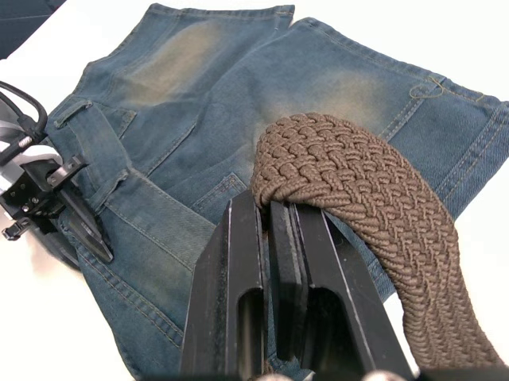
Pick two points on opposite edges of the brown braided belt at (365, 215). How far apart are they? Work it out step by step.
Actual size ≈ 8.0 cm
Edge pixels: (273, 123), (483, 332)
Size in pixels = √((483 − 273)² + (332 − 123)²) = 296 px
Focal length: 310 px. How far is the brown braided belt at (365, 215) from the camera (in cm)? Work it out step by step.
Depth = focal length × actual size / size in pixels = 310 × 8.0 / 296 = 8.4 cm
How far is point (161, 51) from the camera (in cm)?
45.3
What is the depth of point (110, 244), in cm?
29.6
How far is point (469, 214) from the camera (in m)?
0.24
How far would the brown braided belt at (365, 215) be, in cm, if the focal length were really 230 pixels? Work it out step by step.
Depth = focal length × actual size / size in pixels = 230 × 8.0 / 296 = 6.2 cm
